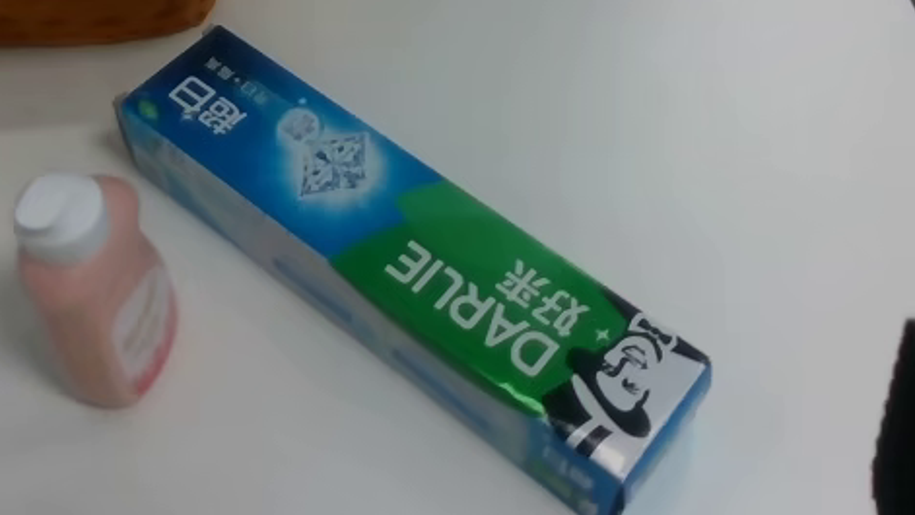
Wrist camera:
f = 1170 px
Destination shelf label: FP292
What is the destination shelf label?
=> FP292
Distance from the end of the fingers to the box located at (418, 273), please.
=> It's 0.293 metres.
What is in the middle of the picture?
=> A blue and green toothpaste box
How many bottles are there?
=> There is one bottle.
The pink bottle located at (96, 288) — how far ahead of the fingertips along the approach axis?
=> 0.222 metres more.
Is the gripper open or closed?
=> Can't tell from this view
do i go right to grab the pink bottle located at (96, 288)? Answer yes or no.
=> No
